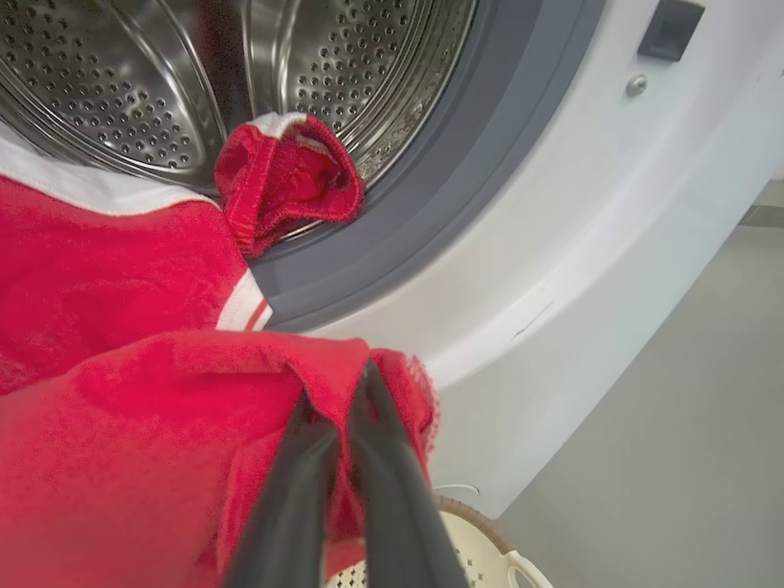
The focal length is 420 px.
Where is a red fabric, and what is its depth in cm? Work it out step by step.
Pixel: (286, 178)
Edge pixels: (224, 199), (346, 153)
Span in pixels = sqrt((346 - 224)^2 + (199 - 153)^2) = 130 px
Physical span ≈ 7.4 cm
Distance from the camera = focal length * physical span / span in pixels = 420 * 7.4 / 130 = 23.9 cm
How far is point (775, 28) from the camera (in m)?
0.148
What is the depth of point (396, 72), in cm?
46.0
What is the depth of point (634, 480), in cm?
55.6
